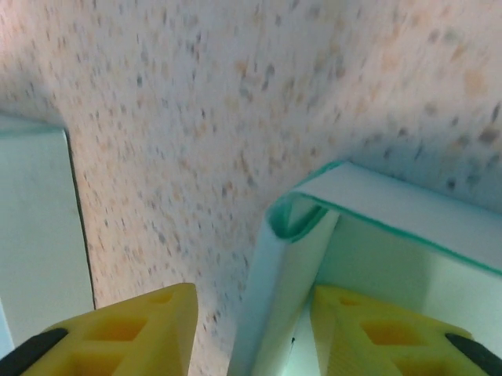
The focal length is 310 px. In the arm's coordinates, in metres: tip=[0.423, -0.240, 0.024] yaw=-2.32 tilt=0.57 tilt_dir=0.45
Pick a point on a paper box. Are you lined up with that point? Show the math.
Paper box: at (359, 230)
Where the gripper would land: (272, 281)
Gap right in the picture ≈ 0.026 m
Gap up in the picture ≈ 0.025 m
Picture right, in the arm's axes = (cos(yaw), sin(yaw)) = (cos(-2.32), sin(-2.32)) = (-0.681, -0.732)
Picture up, in the arm's axes = (-sin(yaw), cos(yaw)) = (0.732, -0.681)
Move = gap right · picture right + gap up · picture up = 0.026 · (-0.681, -0.732) + 0.025 · (0.732, -0.681) = (0.001, -0.036) m
Goal = tip + move = (0.423, -0.240) + (0.001, -0.036) = (0.424, -0.276) m
Distance to move = √(0.001² + (-0.036)²) = 0.036 m
Lined up (within 0.02 m)? 0.036 ≥ 0.02, so no
